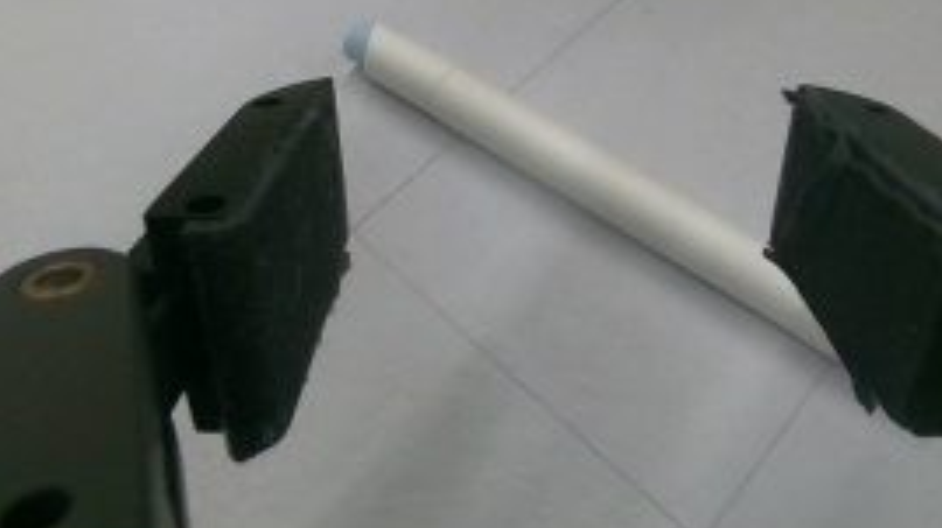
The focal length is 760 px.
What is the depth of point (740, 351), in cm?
15.0
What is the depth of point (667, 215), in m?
0.154
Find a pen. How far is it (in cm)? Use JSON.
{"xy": [576, 166], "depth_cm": 16.1}
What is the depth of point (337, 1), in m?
0.197
